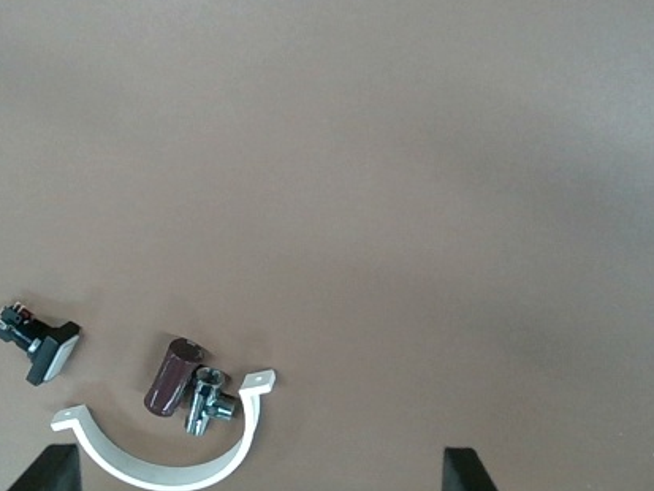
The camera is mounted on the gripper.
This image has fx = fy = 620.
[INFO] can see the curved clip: 1
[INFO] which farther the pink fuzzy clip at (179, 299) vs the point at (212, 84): Not in this picture
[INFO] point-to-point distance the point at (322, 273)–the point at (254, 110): 13.4 cm
